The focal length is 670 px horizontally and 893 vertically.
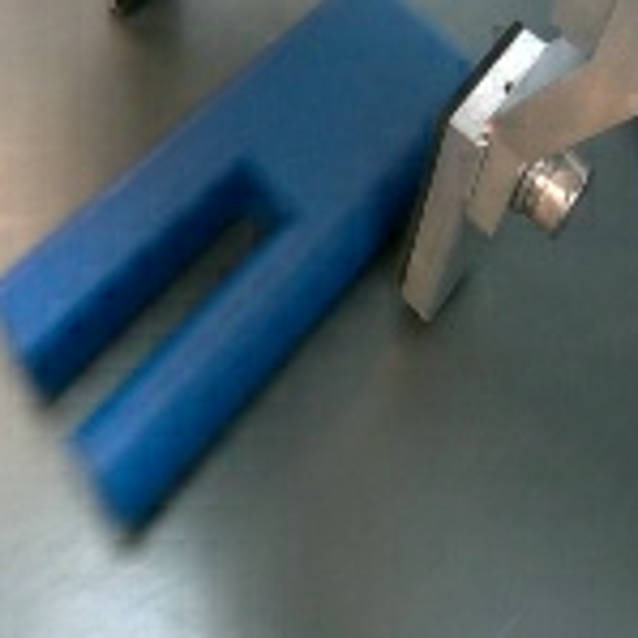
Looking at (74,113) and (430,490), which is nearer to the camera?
(430,490)

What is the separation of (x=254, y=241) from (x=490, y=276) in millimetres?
49

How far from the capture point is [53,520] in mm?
112

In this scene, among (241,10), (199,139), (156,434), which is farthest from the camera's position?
(241,10)

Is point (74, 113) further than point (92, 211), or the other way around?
point (74, 113)

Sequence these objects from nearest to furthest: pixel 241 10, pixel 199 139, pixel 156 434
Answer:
pixel 156 434, pixel 199 139, pixel 241 10

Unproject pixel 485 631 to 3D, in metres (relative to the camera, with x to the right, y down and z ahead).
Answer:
(0.026, 0.037, 0.115)

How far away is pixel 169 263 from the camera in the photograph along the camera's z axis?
0.406 ft

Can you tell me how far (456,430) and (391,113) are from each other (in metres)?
0.048

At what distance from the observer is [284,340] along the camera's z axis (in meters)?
0.120

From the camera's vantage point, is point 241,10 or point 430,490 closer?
point 430,490

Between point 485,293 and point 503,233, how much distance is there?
1.3cm

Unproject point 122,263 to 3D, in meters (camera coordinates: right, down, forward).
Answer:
(-0.035, -0.007, 0.115)

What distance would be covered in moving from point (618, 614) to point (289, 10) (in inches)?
4.70

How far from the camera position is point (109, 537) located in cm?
11.2

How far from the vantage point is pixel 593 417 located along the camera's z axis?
0.132 meters

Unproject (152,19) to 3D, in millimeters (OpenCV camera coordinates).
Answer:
(-41, -56, 159)

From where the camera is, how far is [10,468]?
4.49 inches

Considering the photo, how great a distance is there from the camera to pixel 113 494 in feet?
0.336

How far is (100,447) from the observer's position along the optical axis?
103mm

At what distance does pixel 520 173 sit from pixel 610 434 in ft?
0.149

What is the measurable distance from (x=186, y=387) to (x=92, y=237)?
2.8cm

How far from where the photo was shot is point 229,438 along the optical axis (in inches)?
4.78
